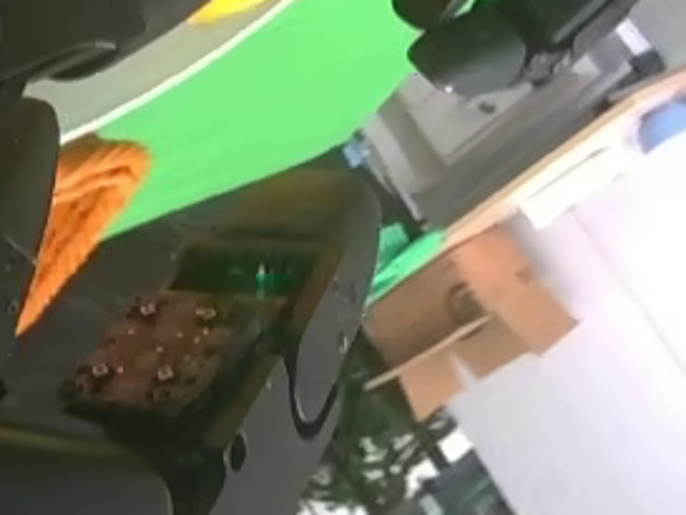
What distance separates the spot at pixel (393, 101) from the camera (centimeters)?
Around 252.1 cm.
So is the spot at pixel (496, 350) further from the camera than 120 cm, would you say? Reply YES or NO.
YES
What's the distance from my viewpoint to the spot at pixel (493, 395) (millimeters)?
Approximately 3056 mm.
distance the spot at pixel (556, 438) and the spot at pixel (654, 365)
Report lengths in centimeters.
Just about 40.7 cm.
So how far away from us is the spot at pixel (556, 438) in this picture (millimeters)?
Roughly 2969 mm.
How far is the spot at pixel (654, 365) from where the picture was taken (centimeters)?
I'd say 270.7 cm.
